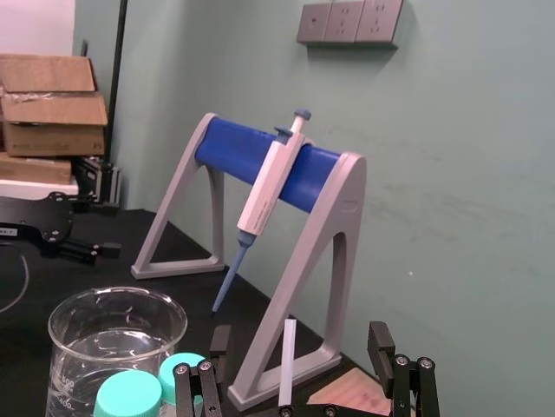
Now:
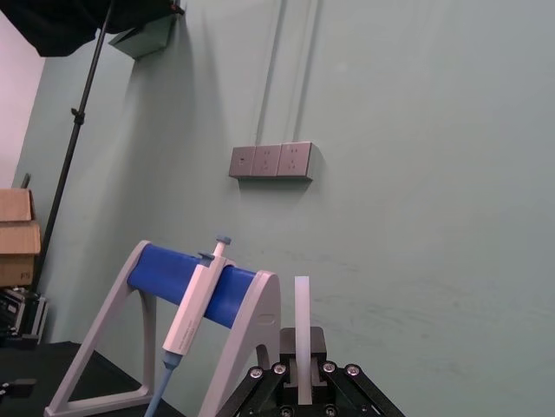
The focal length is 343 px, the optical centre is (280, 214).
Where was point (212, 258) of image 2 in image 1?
[291, 135]
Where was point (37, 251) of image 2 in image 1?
[105, 123]
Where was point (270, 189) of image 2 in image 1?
[344, 59]
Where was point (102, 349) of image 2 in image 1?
[174, 219]
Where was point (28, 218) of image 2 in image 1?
[91, 89]
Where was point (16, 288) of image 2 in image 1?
[91, 157]
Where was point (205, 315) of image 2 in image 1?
[280, 197]
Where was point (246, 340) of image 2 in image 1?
[326, 228]
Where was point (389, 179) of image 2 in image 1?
[503, 46]
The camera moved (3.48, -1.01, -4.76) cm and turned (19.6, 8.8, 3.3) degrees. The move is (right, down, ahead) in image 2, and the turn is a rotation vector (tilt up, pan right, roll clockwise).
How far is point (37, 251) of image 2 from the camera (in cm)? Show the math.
In image 1: (105, 123)
Lens distortion: small
Without the rotation = (105, 123) rotated by (-19.6, -8.8, -3.3) degrees = (36, 252)
Disparity in x = 36 - 37 = -1 px, too small to triangulate
Estimated depth ≈ 163.7 cm
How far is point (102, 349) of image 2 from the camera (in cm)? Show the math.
In image 1: (174, 219)
Lens distortion: small
Without the rotation = (174, 219) rotated by (-19.6, -8.8, -3.3) degrees = (106, 355)
Disparity in y = 355 - 349 = 6 px, too small to triangulate
Estimated depth ≈ 124.3 cm
